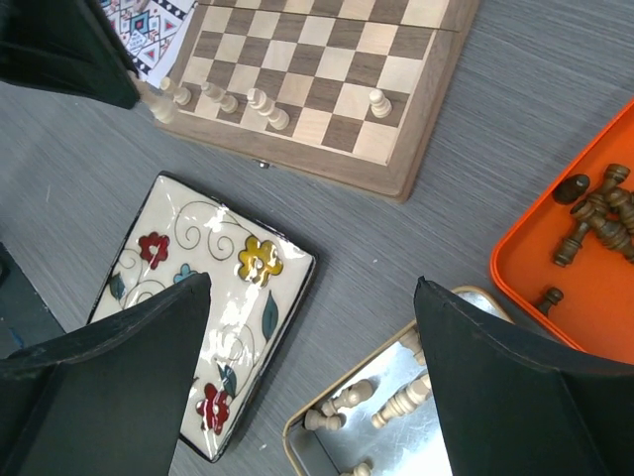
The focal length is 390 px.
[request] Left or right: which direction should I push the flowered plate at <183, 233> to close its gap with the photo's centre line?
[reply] Right.
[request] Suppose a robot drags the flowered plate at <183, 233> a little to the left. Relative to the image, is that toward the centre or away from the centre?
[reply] Away from the centre.
